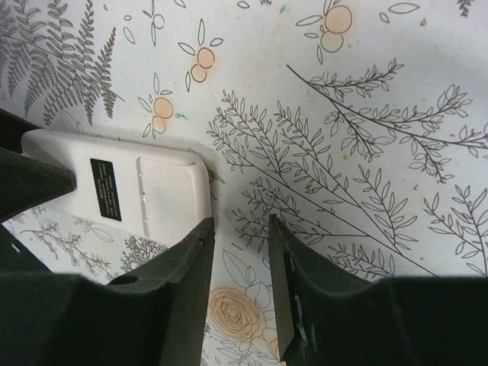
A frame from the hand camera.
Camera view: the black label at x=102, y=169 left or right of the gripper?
left
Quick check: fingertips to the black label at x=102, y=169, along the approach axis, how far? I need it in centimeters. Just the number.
3.3
